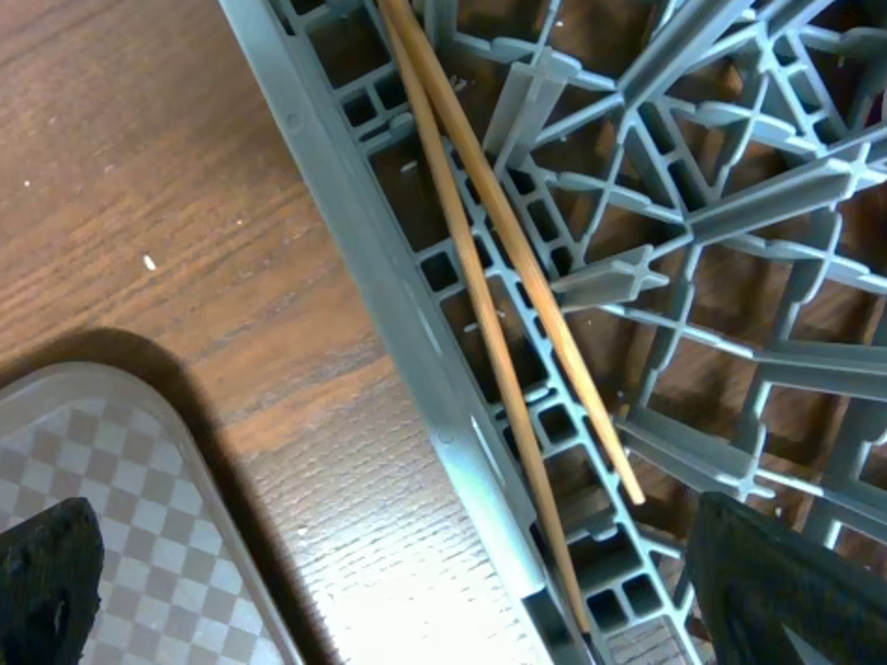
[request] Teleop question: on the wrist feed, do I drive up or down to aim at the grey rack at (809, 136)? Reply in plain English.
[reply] For the fingers to point right at the grey rack, the wrist-cam view says move up.
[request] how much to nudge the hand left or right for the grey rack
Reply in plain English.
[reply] The side offset from the fingertips to the grey rack works out to 145 mm to the right.
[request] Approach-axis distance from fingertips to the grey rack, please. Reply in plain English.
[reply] The approach-axis offset between the TCP and the grey rack is 141 mm.
